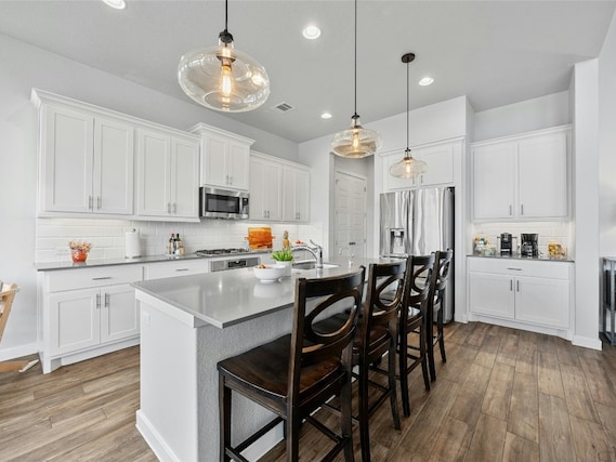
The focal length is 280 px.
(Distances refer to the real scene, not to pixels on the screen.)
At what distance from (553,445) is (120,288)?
3.58 m

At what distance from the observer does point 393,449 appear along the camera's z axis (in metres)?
1.58

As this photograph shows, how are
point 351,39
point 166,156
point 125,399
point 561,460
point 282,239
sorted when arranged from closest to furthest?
point 561,460 < point 125,399 < point 351,39 < point 166,156 < point 282,239

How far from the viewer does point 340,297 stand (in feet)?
3.69

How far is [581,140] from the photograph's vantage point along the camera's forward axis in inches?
122

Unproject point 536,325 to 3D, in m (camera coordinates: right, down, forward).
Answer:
(2.81, 1.16, 3.44)

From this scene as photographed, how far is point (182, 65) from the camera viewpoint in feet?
5.12

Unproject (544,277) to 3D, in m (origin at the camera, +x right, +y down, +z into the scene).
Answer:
(2.86, 0.56, 3.39)

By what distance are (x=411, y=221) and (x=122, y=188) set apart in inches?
148

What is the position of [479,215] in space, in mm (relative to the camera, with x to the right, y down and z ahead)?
(2474, -221, 4045)

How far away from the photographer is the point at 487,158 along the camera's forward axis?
3994 millimetres

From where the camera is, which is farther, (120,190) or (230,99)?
(120,190)

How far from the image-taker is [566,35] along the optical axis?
2.68 meters

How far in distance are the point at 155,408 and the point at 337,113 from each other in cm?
425

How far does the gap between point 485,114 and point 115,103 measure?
5.19m

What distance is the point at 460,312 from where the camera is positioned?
3867 millimetres

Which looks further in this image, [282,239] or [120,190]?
[282,239]

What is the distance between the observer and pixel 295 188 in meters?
5.25

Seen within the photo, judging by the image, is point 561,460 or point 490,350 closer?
point 561,460

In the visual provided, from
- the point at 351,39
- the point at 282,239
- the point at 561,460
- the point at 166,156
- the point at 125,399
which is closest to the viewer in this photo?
the point at 561,460

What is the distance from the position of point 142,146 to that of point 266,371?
3.09 metres

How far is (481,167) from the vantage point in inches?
159

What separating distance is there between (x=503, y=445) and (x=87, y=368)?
3243 millimetres
